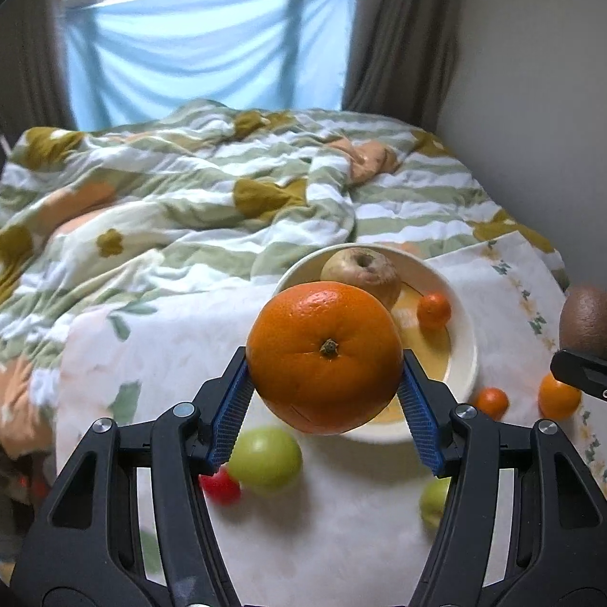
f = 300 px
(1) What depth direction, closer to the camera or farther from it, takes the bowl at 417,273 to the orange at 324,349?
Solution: Closer.
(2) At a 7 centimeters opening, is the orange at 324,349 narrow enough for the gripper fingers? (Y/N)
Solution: Y.
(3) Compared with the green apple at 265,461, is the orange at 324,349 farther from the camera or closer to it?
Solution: Closer.
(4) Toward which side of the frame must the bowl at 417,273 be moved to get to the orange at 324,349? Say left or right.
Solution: Left.
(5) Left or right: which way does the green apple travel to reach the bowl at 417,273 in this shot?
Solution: Right.
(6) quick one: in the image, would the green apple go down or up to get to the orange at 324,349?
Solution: Up.
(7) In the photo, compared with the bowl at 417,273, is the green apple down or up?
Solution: Down.
